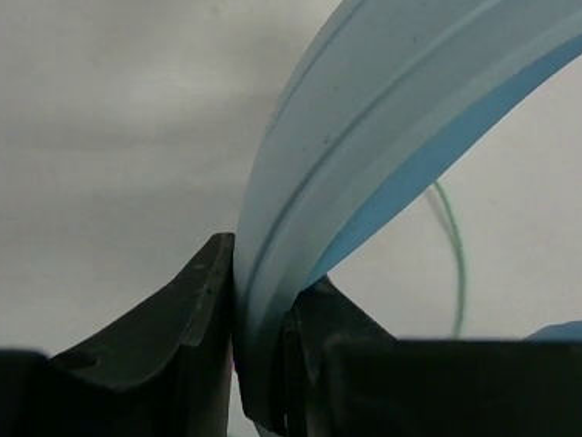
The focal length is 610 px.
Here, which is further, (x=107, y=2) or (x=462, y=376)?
(x=107, y=2)

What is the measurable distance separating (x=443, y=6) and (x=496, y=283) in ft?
1.322

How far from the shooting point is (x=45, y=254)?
35.0cm

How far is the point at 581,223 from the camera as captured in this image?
0.462m

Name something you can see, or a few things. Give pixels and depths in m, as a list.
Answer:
- headband (448, 34): 0.077 m

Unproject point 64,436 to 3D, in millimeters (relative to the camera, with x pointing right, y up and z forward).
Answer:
(-17, -16, 44)

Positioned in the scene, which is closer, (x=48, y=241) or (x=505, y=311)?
(x=48, y=241)

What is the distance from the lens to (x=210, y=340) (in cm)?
9.6

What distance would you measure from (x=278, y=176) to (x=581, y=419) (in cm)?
6.9

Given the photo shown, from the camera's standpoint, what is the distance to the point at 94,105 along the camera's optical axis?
0.335 metres

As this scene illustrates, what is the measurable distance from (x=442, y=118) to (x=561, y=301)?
1.473ft

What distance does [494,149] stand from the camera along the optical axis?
421 mm

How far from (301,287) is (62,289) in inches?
11.54

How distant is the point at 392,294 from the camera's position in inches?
16.78

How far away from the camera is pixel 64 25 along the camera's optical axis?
0.318 meters

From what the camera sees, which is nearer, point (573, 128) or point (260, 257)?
point (260, 257)

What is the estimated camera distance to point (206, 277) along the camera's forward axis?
0.365ft

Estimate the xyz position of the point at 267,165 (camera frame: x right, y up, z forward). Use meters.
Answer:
(-0.004, 0.009, 0.101)
